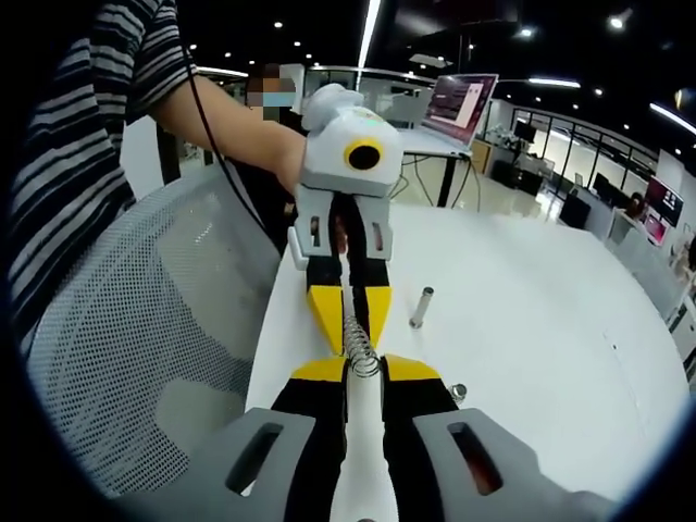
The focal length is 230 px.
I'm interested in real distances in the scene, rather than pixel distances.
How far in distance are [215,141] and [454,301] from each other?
0.377 metres

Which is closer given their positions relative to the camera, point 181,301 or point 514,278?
point 181,301

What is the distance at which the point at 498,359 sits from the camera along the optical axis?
0.724 feet

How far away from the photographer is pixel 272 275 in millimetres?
329

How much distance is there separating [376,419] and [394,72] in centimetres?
629.3

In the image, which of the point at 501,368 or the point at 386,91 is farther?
the point at 386,91

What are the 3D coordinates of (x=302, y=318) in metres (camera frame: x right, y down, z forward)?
(-0.065, 0.072, 0.263)

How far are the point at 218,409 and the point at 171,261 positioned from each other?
0.156 metres

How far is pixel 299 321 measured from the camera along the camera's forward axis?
0.258m

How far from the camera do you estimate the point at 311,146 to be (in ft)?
0.501

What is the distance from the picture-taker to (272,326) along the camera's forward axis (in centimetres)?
24.7

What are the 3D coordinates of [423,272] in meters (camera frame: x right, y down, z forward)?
(0.103, 0.022, 0.348)

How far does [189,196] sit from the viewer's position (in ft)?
0.654

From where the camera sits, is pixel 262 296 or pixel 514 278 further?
pixel 514 278

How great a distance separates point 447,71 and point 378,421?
21.135ft

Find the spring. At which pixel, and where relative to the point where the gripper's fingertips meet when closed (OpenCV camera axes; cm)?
(358, 343), offset (-0.3, -1.0, 0.8)

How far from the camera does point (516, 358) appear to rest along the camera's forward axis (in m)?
0.219

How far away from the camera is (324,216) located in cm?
17.3
